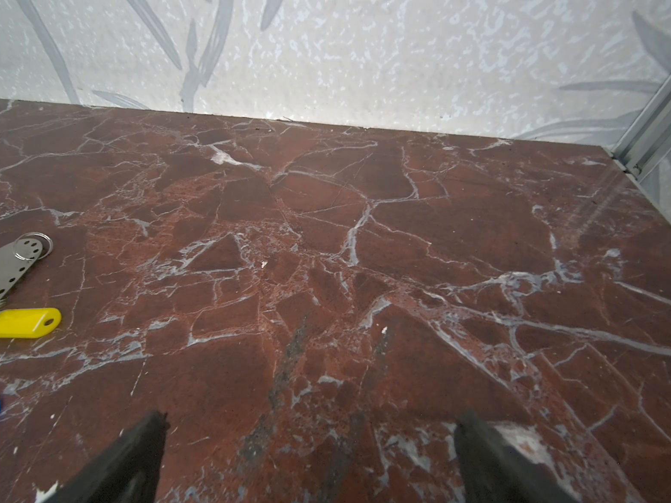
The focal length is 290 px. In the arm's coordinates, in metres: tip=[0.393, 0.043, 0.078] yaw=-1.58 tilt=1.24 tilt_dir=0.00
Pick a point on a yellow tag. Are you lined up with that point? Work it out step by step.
Yellow tag: pixel (29, 324)
Going straight down, the gripper lands at: (305, 471)
Gap right in the picture ≈ -0.185 m
Gap up in the picture ≈ 0.077 m
Picture right, in the arm's axes = (cos(yaw), sin(yaw)) = (cos(-1.58), sin(-1.58)) = (-0.009, -1.000)
Picture up, in the arm's axes = (-sin(yaw), cos(yaw)) = (1.000, -0.009)
Move = gap right * picture right + gap up * picture up = -0.185 * (-0.009, -1.000) + 0.077 * (1.000, -0.009) = (0.079, 0.184) m
New position = tip + move = (0.393, 0.043) + (0.079, 0.184) = (0.472, 0.227) m
Distance to move = sqrt(0.079^2 + 0.184^2) = 0.200 m
Lined up (within 0.02 m)? 0.200 >= 0.02, so no
